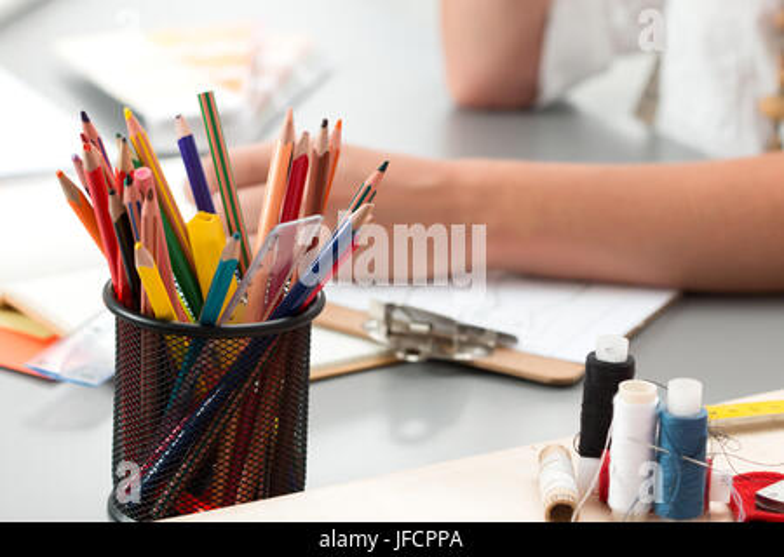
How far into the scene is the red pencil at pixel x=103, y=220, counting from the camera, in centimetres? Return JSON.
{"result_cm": 74.2}
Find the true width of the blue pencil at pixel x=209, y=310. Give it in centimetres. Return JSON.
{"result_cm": 0.8}
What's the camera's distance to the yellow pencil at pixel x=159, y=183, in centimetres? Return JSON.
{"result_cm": 75.8}
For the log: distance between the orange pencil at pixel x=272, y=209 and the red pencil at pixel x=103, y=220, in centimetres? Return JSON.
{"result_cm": 7.8}
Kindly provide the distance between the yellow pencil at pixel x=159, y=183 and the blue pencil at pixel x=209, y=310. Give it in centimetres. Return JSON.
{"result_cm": 6.4}
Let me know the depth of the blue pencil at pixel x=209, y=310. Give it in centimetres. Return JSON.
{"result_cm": 73.8}
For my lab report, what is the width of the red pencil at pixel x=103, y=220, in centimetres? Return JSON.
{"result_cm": 0.6}
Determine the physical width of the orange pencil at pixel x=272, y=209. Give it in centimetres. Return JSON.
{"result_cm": 0.8}
